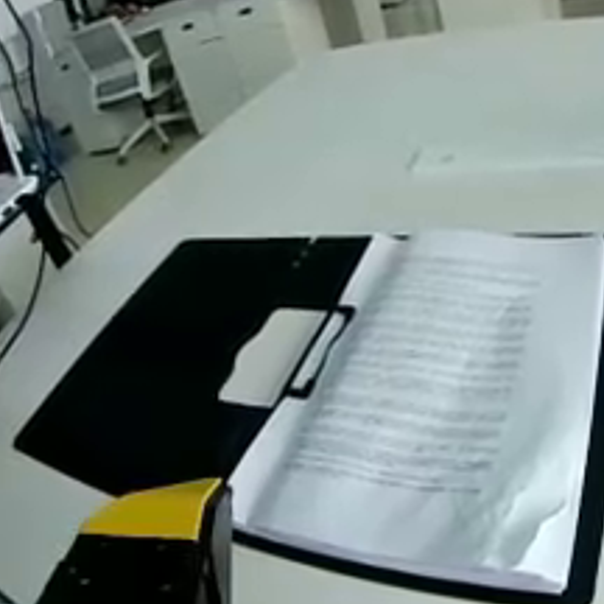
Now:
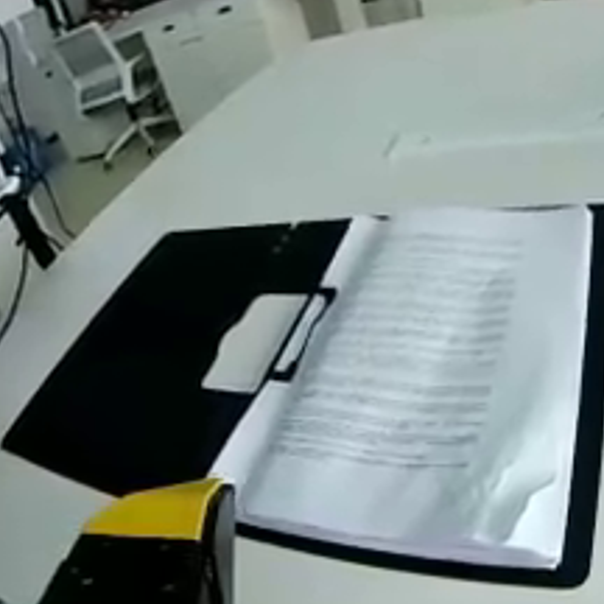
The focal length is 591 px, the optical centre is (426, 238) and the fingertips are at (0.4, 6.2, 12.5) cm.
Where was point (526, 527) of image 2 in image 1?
[535, 552]
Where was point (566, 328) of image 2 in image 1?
[579, 358]
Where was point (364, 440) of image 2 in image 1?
[380, 461]
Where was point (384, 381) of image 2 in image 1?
[401, 404]
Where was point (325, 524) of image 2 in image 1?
[339, 542]
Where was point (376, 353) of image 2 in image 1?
[393, 375]
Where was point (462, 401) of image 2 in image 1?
[477, 427]
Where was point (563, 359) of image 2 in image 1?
[576, 388]
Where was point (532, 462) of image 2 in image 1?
[543, 489]
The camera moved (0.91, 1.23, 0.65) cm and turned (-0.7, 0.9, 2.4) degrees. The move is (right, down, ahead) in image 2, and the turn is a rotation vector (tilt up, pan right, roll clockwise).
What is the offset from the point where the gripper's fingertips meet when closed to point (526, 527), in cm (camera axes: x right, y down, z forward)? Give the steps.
Same point in image 1: (535, 552)
Lens distortion: too large to triangulate
Depth by eye ≈ 26.0 cm
Right of the camera ≈ 4.9 cm
Down from the camera ≈ 14.0 cm
Offset = (right, down, depth) − fingertips = (4.9, 14.0, 26.0) − (0.4, 6.2, 12.5) = (4.5, 7.8, 13.5) cm
Between the fingers? no
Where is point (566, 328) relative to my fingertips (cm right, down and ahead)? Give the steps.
Same point in image 1: (579, 358)
Lens distortion: too large to triangulate
Depth by eye ≈ 37.2 cm
Right of the camera ≈ 9.1 cm
Down from the camera ≈ 5.8 cm
Offset = (right, down, depth) − fingertips = (9.1, 5.8, 37.2) − (0.4, 6.2, 12.5) = (8.7, -0.4, 24.7) cm
Between the fingers? no
